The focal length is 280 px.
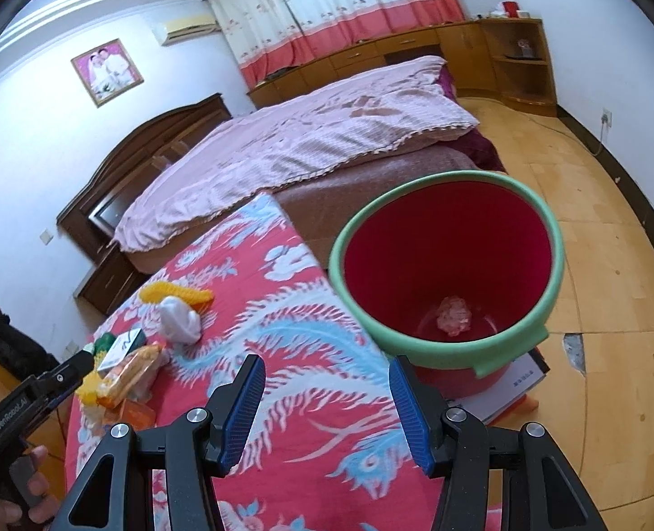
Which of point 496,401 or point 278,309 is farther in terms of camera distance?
point 496,401

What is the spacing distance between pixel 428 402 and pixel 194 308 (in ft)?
1.001

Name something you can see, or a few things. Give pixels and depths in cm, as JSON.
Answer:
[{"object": "red bin", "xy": [447, 250], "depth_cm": 38.6}, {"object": "crumpled wad", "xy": [455, 315], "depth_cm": 41.0}]

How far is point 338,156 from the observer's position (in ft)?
2.222

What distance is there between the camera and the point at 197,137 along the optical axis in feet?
7.341

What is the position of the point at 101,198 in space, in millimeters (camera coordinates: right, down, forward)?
(-1674, -542, 1529)

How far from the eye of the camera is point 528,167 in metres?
1.080

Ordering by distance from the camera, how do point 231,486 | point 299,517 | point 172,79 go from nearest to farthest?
point 299,517, point 231,486, point 172,79

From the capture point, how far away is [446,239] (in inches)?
14.73

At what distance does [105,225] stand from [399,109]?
6.405 ft

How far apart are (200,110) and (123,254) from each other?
1.709 m

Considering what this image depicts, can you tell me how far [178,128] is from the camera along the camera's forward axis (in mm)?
2106

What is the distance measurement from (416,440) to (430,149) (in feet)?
2.067

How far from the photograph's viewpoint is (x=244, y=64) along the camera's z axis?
269.1cm

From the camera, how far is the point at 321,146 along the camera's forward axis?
72.2cm

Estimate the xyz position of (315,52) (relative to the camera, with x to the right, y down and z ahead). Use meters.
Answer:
(-0.132, -2.416, 2.464)

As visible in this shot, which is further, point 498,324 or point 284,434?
point 498,324

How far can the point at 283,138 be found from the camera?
3.445 feet
